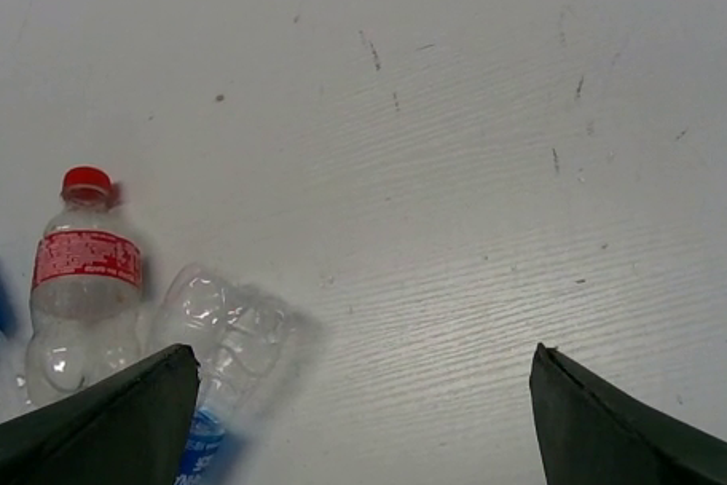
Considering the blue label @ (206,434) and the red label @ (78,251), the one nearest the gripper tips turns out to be the blue label.
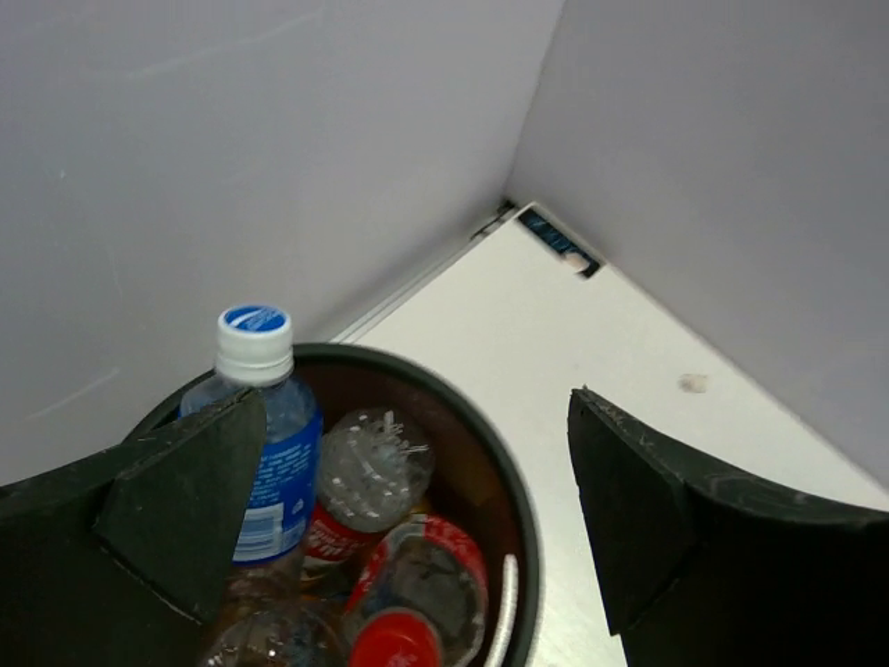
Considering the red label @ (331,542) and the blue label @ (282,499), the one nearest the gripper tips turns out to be the blue label.
